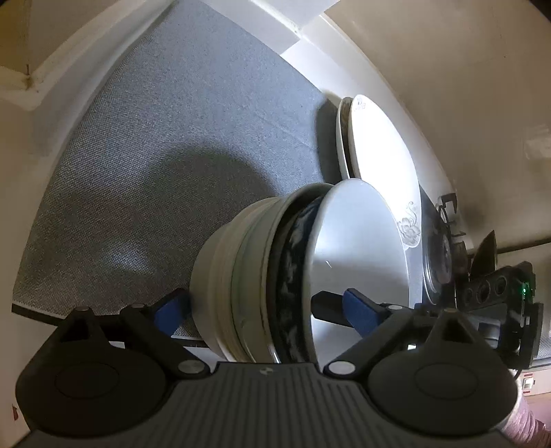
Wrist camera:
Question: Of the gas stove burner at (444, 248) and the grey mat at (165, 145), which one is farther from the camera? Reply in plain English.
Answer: The more distant is the gas stove burner.

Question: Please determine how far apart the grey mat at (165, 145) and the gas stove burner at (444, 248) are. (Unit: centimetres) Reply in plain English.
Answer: Estimated: 53.4 cm.

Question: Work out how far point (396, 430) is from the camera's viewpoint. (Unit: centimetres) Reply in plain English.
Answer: Maybe 3.6 cm.

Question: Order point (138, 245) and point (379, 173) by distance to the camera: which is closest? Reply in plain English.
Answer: Pretty sure it's point (138, 245).

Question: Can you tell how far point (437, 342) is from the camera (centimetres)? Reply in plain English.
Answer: 6.0 cm or so.

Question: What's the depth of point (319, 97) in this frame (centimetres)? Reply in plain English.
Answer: 28.1 cm.

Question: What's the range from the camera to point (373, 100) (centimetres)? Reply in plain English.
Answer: The depth is 41.5 cm.

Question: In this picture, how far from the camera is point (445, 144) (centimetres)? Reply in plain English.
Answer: Close to 48.7 cm.

